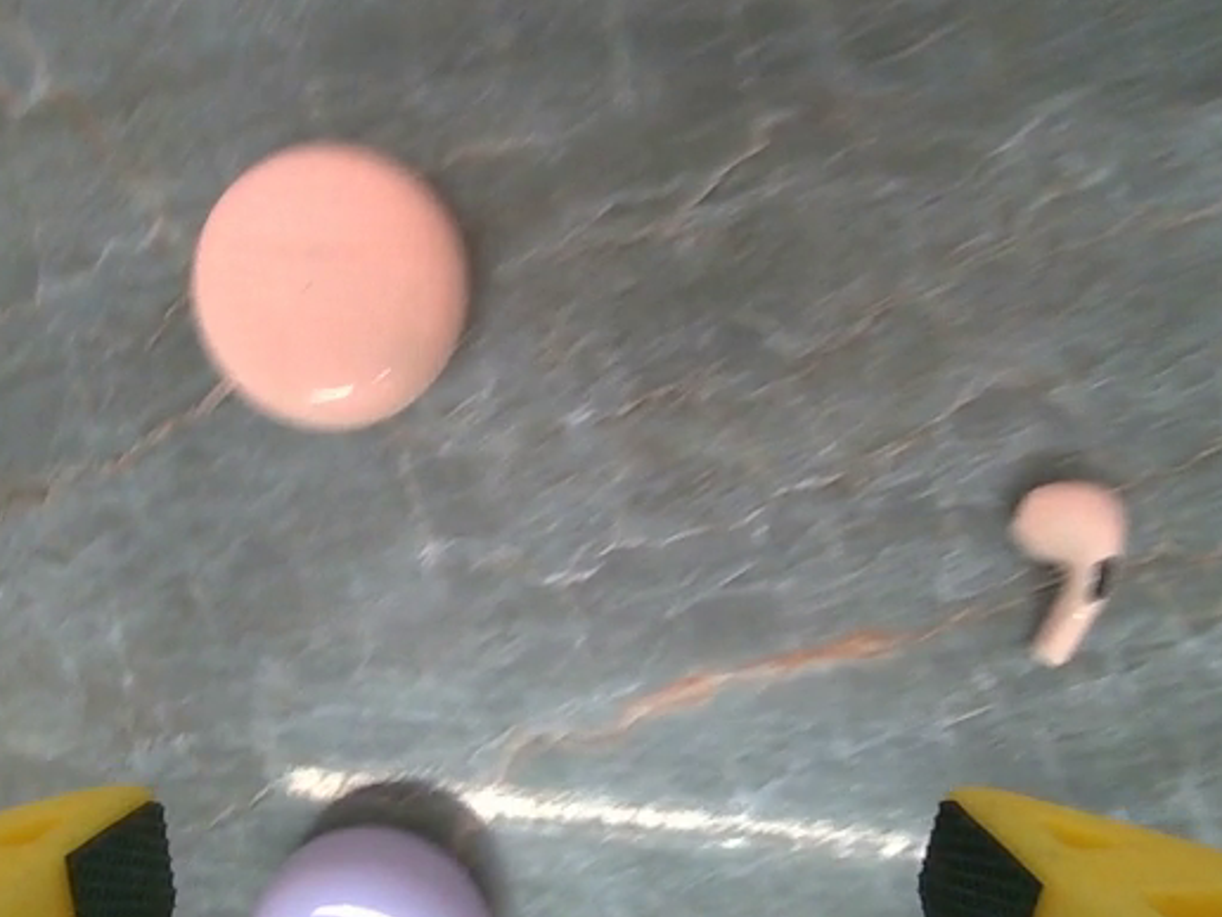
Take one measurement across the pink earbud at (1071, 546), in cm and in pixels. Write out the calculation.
True span ≈ 2.6 cm
Endpoints: (1060, 481), (1087, 630)
Span in pixels = √((1087 - 1060)² + (630 - 481)²) = 151 px
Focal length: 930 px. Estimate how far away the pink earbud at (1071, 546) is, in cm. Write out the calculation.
Depth = focal length × true span / span in pixels = 930 × 2.6 / 151 = 16.0 cm
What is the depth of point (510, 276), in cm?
17.3
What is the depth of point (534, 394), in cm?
17.6
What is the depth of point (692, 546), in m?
0.175
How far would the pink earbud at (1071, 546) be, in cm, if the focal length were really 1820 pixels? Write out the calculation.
Depth = focal length × true span / span in pixels = 1820 × 2.6 / 151 = 31.3 cm
